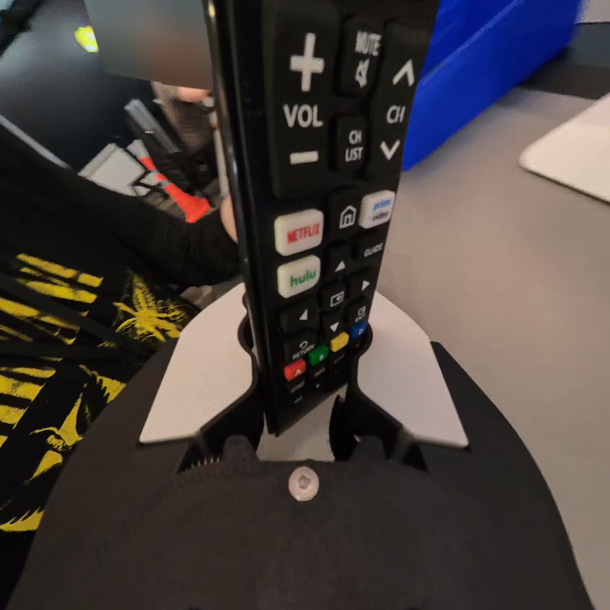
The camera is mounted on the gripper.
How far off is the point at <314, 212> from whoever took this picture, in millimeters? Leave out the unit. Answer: 53
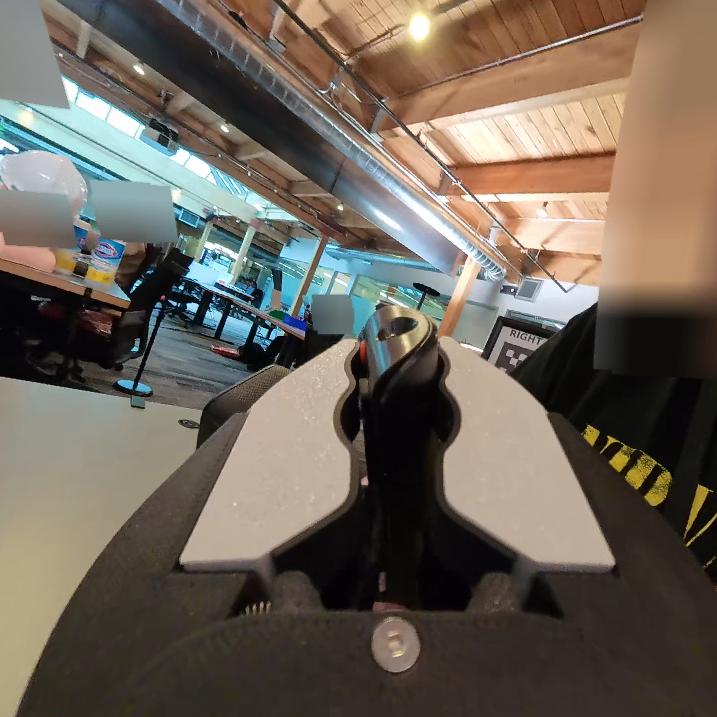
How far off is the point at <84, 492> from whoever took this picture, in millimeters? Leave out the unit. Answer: 399
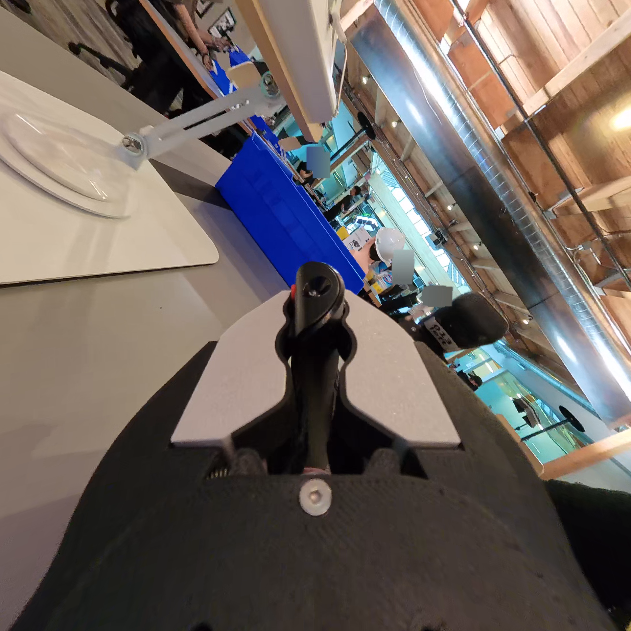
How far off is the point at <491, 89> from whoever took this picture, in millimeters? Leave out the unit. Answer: 3344
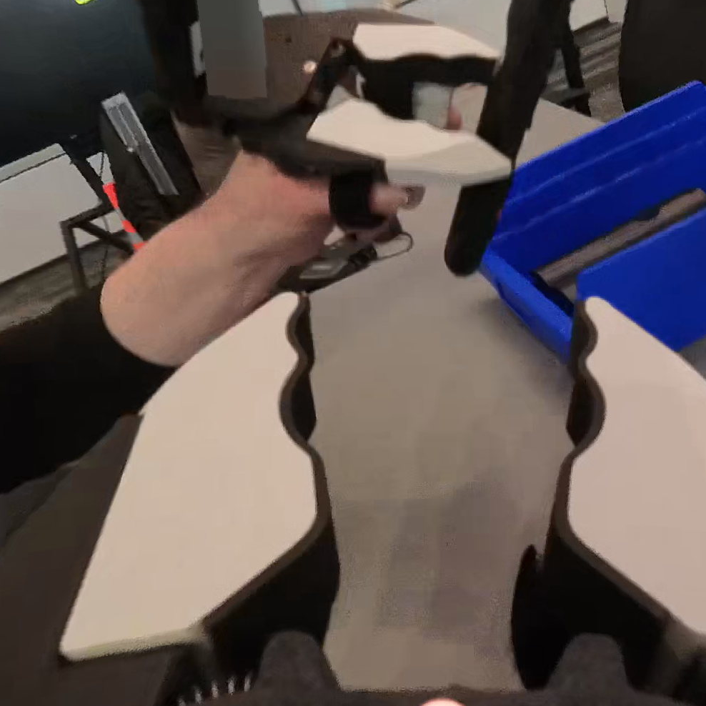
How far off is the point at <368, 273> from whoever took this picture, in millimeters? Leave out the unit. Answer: 711
